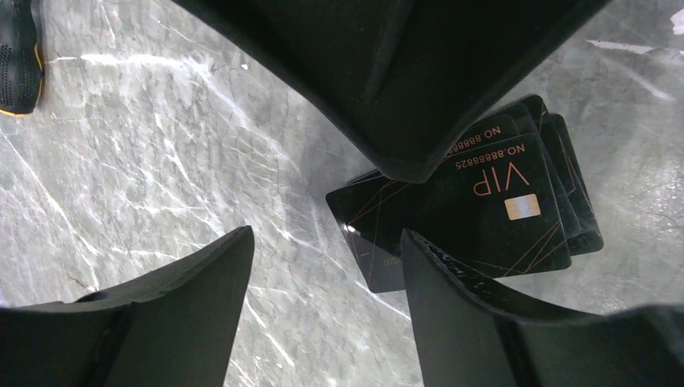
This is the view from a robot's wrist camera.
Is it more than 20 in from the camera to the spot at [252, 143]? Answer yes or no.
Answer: No.
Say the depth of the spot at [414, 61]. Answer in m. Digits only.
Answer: 0.069
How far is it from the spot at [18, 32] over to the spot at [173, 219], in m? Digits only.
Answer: 0.147
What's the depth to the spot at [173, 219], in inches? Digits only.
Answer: 8.6
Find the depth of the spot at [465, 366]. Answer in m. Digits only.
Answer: 0.074
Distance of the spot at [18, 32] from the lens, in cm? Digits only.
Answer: 21.1
